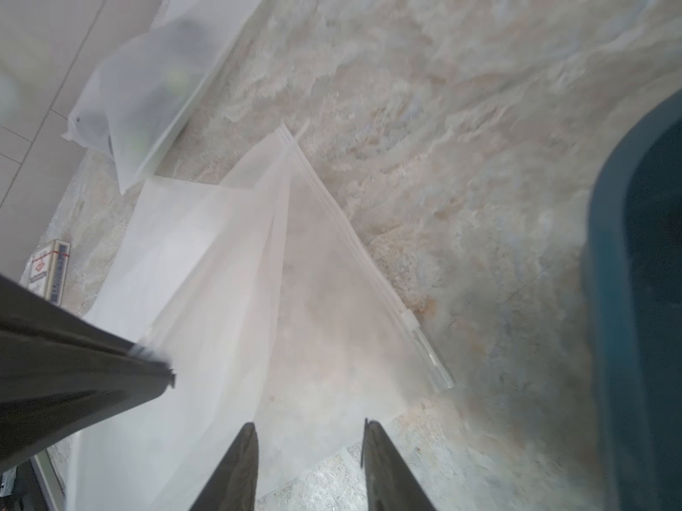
How far away from the viewer does the spot at pixel (379, 310) sit in centimeters? Roughly is fine. Format: JSON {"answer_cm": 20}
How far away from the viewer does the spot at pixel (177, 73) sit in centimeters? Roughly is fine. Format: JSON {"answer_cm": 32}
How far away from the viewer does the spot at pixel (116, 207) sit in centimeters? Roughly is fine. Format: JSON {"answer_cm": 36}
How far away from the viewer does the spot at pixel (264, 334) sit in centimeters? Roughly is fine. Format: JSON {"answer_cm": 22}
How far away from the viewer does the spot at pixel (479, 377) sit in centimeters? Roughly is fine. Format: JSON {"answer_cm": 17}
